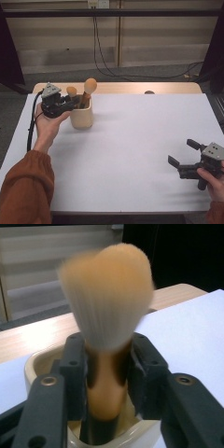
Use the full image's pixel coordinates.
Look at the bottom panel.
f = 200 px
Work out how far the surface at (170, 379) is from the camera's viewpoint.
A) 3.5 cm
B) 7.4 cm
B
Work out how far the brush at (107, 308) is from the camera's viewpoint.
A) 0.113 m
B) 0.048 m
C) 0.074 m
C
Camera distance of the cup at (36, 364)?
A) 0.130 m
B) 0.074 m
A
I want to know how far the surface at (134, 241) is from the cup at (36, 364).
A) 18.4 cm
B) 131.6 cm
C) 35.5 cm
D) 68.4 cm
B
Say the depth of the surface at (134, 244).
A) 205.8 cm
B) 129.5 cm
B
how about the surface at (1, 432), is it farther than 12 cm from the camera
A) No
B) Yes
A
